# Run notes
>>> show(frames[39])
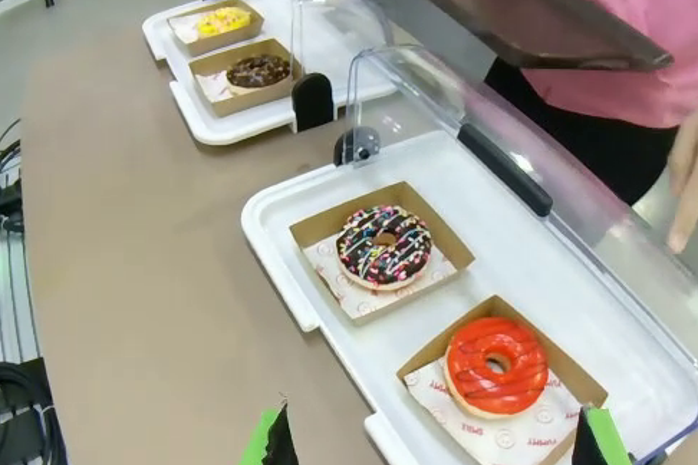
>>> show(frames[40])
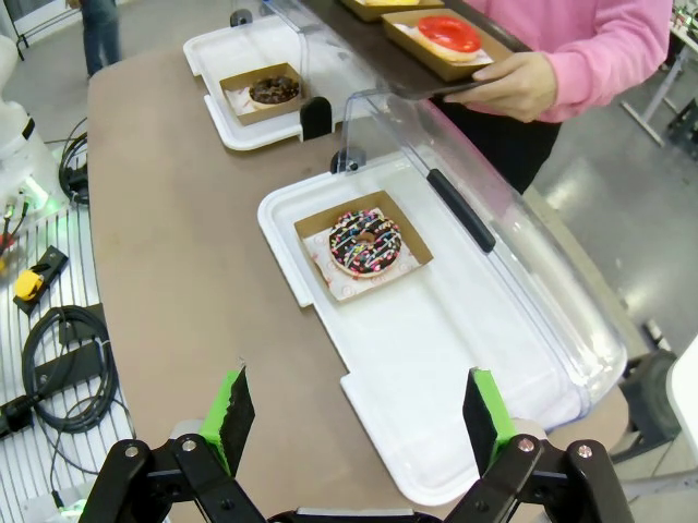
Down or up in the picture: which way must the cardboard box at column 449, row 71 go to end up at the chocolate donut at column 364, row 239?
Down

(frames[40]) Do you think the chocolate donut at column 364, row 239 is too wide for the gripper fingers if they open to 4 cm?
Yes

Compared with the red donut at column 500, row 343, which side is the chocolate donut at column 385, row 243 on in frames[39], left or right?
Left

